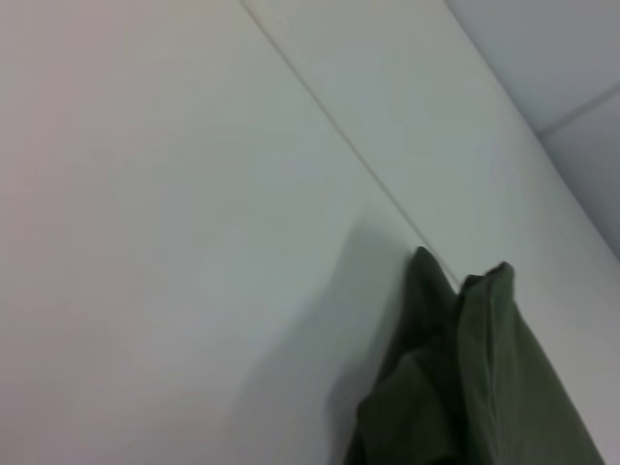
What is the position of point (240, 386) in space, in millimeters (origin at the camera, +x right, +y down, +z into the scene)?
(-19, 46, 181)

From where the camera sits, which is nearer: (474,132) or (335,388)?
(335,388)

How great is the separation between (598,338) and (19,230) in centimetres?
53.7

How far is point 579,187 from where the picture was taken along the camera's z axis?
33.88 inches

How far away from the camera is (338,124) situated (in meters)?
0.335

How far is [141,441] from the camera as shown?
146 mm

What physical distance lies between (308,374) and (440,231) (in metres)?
0.198

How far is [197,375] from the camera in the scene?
16.9cm

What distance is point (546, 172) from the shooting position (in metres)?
0.775

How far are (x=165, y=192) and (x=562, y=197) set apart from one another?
0.697 m

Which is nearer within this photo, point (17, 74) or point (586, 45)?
point (17, 74)

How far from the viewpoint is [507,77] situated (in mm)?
824

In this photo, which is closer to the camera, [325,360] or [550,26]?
[325,360]

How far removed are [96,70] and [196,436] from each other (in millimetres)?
124

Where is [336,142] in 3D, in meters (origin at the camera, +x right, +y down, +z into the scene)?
(0.018, -0.051, 0.324)

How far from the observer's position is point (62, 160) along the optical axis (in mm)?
171

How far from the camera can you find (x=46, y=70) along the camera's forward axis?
183 millimetres
